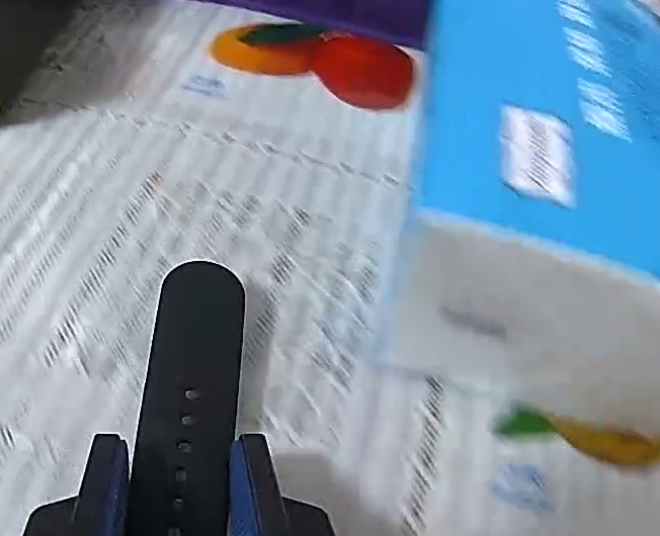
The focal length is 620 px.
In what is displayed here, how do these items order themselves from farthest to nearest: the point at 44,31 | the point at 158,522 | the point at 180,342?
the point at 44,31, the point at 180,342, the point at 158,522

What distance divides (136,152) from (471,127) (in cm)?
11.4

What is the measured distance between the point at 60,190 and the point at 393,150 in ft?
0.368

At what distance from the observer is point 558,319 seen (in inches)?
5.04

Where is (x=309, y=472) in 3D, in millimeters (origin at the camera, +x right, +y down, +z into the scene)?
(-4, 46, 136)

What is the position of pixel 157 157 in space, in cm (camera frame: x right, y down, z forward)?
(-5.5, -3.7, 19.6)

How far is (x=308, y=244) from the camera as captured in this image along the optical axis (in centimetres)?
18.1

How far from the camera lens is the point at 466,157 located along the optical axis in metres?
0.127

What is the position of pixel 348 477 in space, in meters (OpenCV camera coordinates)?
(0.006, 0.047, 0.137)

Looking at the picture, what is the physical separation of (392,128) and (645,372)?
126mm

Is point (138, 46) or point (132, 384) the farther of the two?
point (138, 46)

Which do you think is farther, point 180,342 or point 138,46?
point 138,46

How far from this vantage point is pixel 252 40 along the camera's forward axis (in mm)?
247

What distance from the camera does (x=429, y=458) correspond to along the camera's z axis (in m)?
0.143

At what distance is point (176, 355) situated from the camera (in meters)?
0.138

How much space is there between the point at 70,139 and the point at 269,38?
3.86 inches

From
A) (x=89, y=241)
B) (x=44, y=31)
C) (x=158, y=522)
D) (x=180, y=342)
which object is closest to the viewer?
(x=158, y=522)

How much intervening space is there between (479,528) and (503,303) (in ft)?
0.170

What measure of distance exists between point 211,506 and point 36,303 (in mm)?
76

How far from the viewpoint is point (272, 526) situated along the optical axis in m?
0.091

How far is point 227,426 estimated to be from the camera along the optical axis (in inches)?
5.11

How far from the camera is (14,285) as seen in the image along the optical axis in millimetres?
156

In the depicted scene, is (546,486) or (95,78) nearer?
(546,486)
